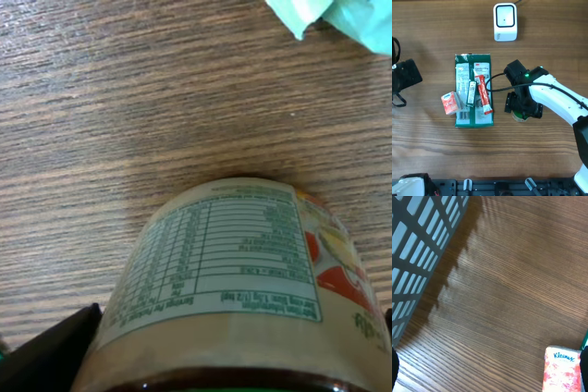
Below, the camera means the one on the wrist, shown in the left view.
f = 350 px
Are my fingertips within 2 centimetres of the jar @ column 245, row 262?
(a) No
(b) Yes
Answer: a
